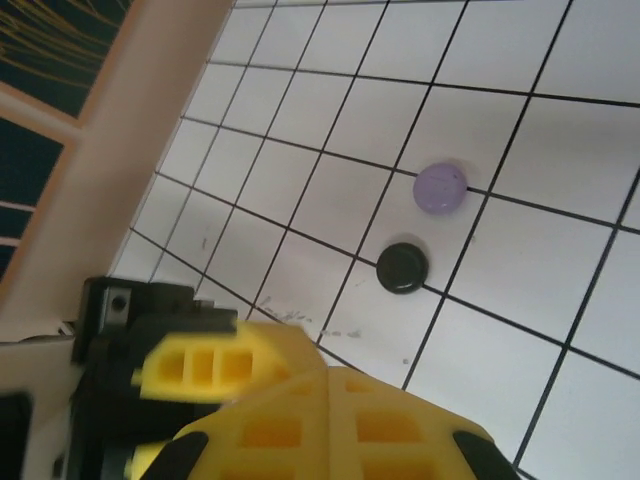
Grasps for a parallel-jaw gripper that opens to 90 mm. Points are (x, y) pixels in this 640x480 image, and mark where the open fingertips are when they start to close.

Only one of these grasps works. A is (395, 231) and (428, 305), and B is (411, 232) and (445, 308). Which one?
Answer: A

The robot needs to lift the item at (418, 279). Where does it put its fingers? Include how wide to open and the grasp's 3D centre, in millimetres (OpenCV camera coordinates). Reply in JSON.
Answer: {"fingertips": [[386, 302], [423, 238]], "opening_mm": 70, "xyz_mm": [81, 25, 376]}

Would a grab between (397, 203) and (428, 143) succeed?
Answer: No

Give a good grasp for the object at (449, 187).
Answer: [[410, 213], [474, 168]]

